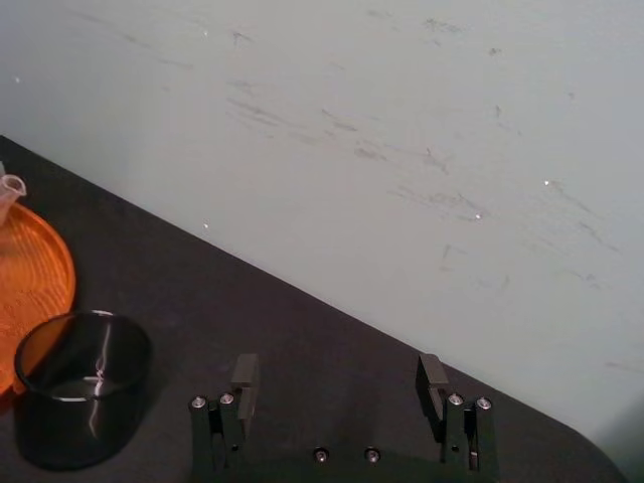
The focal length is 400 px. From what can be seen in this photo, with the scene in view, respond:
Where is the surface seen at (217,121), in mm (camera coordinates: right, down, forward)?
(-113, -134, 418)

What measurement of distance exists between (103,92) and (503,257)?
0.468 meters

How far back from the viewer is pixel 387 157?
378mm

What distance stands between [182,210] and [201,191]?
0.124 feet

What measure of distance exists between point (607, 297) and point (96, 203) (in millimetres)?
534

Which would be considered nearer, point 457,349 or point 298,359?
point 298,359

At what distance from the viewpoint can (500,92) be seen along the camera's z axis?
329 mm

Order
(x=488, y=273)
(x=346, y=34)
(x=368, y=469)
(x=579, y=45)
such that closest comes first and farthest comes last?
(x=368, y=469) → (x=579, y=45) → (x=346, y=34) → (x=488, y=273)

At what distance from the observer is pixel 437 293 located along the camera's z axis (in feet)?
1.333

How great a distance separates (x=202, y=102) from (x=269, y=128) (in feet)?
0.261

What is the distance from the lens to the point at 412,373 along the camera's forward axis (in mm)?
387

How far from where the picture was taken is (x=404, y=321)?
0.429m

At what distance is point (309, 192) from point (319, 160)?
0.035m

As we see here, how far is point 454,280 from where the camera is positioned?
39.7 centimetres

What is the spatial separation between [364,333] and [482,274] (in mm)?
133

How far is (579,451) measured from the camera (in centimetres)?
37.3

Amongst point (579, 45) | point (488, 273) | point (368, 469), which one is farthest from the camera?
point (488, 273)

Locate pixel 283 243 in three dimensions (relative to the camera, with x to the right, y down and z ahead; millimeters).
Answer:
(-46, -5, 443)

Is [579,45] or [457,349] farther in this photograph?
[457,349]

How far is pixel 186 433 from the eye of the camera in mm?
255

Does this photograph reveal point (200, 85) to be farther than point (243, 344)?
Yes

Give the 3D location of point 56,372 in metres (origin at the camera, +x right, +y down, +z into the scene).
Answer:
(-0.166, 0.078, 0.243)

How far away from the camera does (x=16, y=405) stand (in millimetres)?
205
